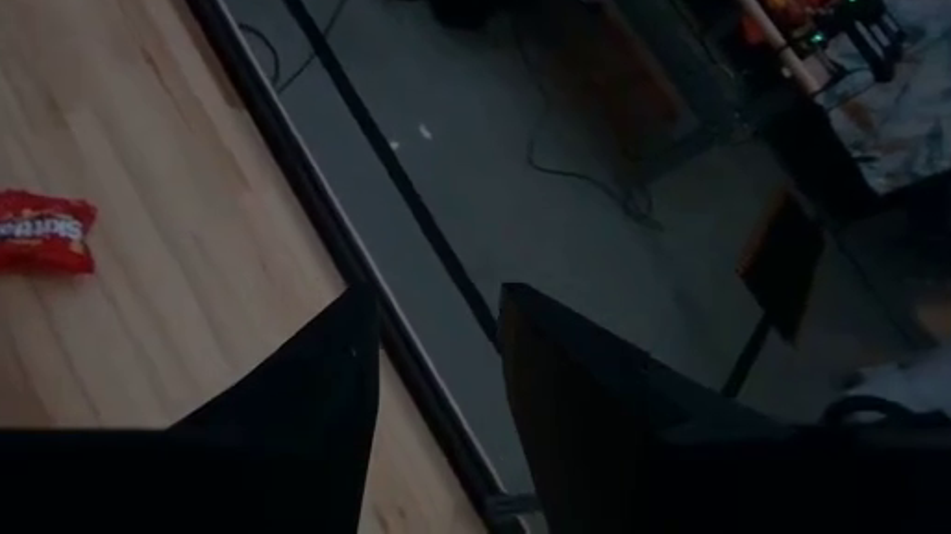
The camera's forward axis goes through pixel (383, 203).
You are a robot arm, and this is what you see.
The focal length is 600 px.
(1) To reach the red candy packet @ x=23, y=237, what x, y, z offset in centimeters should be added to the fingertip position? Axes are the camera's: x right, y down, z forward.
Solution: (-24.5, 0.3, 27.5)
